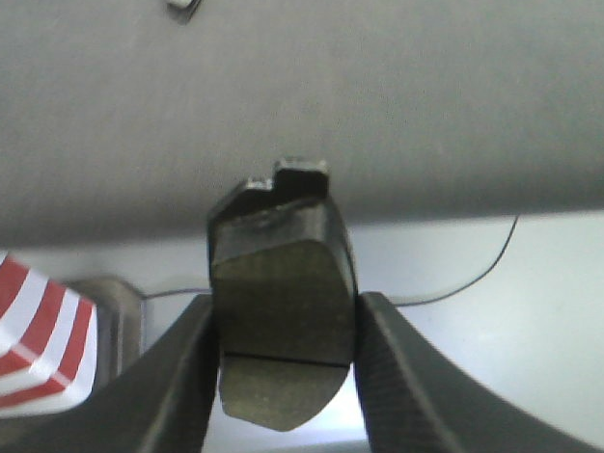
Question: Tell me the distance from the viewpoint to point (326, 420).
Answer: about 92.0 cm

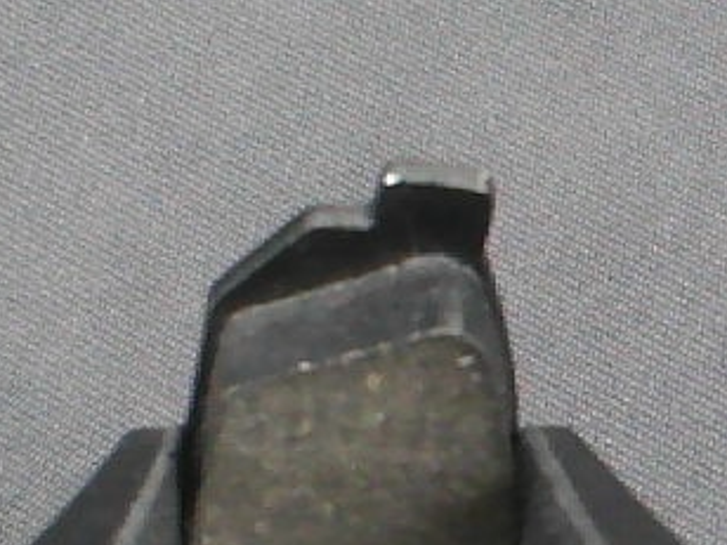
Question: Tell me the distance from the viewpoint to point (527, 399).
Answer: about 32.6 cm

